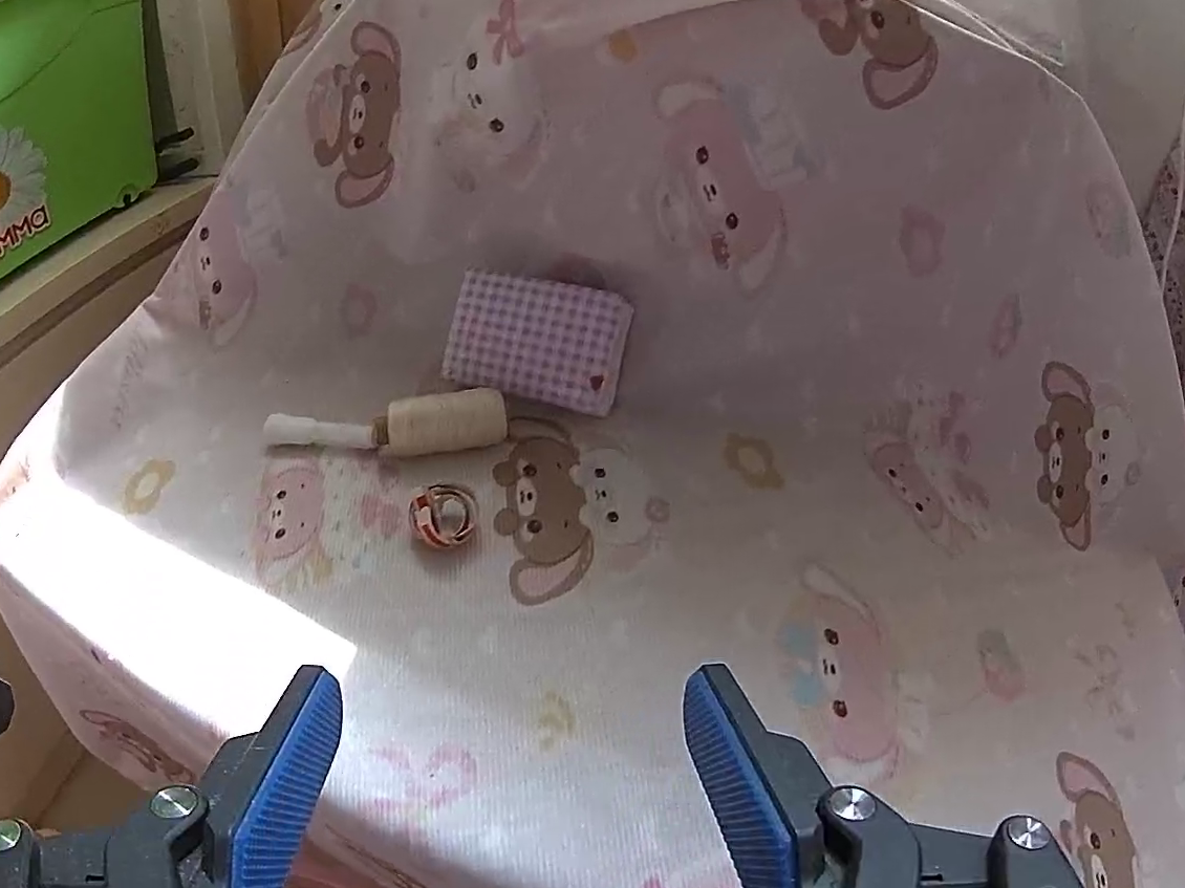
Tell me the width of the small checked tissue pack in the real world. Answer in inches. No need to be exact.

2 inches.

How big is the small checked tissue pack along its longest side, in inches? No need to be exact.

3 inches.

Can you measure the pink cartoon-print sheet at pixel (884, 470) to the small checked tissue pack at pixel (529, 338), in inches? No need to be exact.

7 inches.

